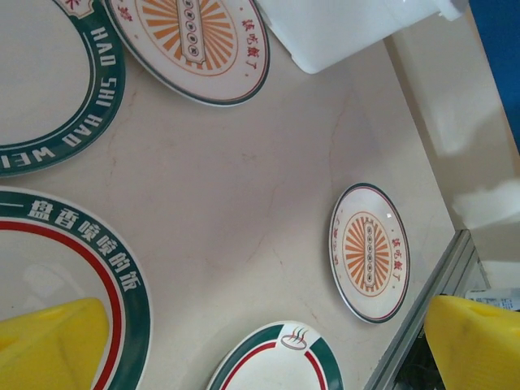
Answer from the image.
gripper-frame in-plane fingertip move to the white plastic bin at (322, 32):
right by 0.07 meters, then up by 0.08 meters
Cam view up-or-down from the tool axis for the green-rimmed plate at (62, 65):
up
the green-rimmed plate at (62, 65) forward distance from tips along the gripper's pointing direction:
0.18 meters
axial distance tip to the white plastic bin:
0.34 meters
